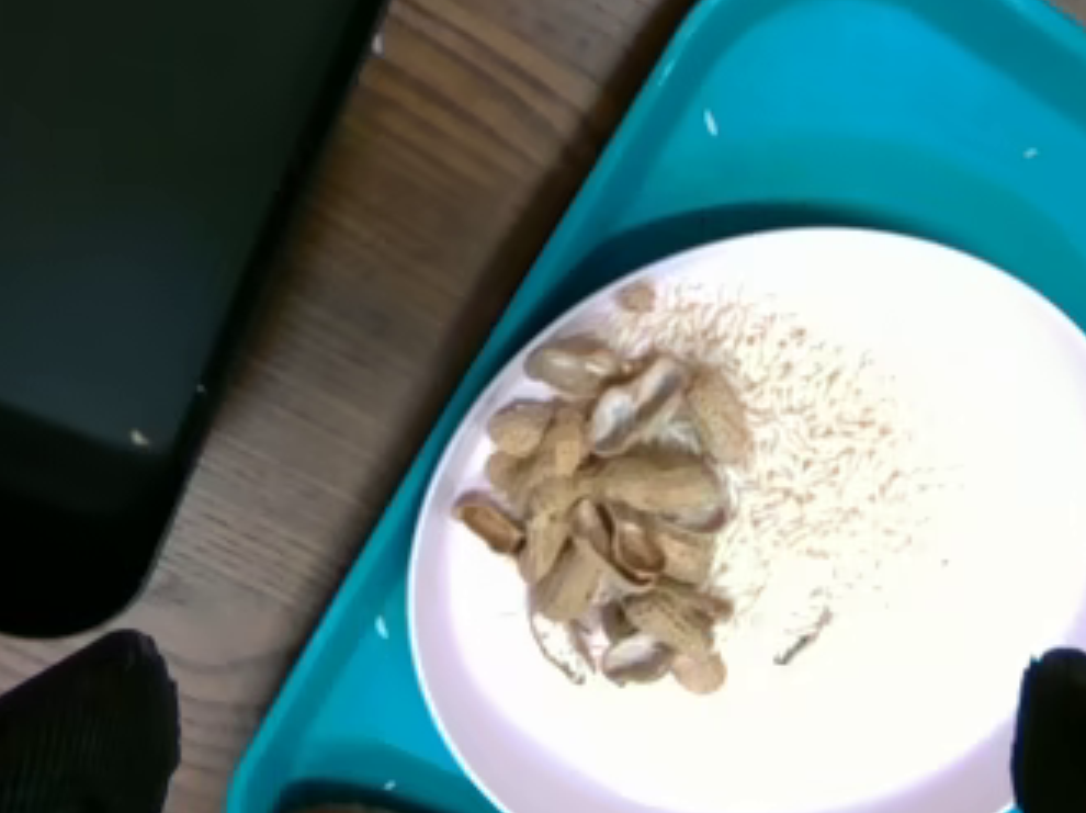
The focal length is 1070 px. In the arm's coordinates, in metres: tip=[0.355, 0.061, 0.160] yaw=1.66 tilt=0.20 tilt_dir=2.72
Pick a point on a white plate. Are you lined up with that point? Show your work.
White plate: pixel (804, 785)
Where the gripper would land: (528, 278)
Gap right in the image ≈ 0.076 m
Gap up in the image ≈ -0.150 m
Image right, in the arm's axes = (cos(yaw), sin(yaw)) = (cos(1.66), sin(1.66)) = (-0.089, 0.996)
Image up, in the arm's axes = (-sin(yaw), cos(yaw)) = (-0.996, -0.089)
Move = gap right * image right + gap up * image up = 0.076 * (-0.089, 0.996) + (-0.150) * (-0.996, -0.089) = (0.143, 0.089) m
Target = tip + move = (0.355, 0.061) + (0.143, 0.089) = (0.498, 0.150) m
Distance to move = sqrt(0.143^2 + 0.089^2) = 0.168 m
Lined up (within 0.02 m)? 0.168 >= 0.02, so no
